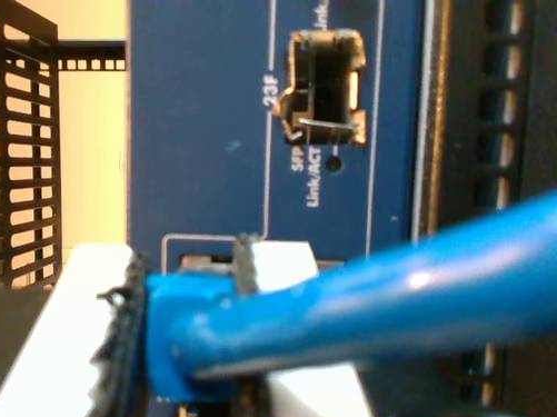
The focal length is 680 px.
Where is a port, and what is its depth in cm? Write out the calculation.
Position in the image: (318, 110)
Endpoints: (320, 31), (320, 144)
Apparent size = 144 − 31 = 113 px
Physical size ≈ 1.6 cm
Depth = focal length × physical size / apparent size = 680 × 1.6 / 113 = 9.6 cm
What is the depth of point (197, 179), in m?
0.105
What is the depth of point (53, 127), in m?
0.499
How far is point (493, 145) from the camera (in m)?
0.091
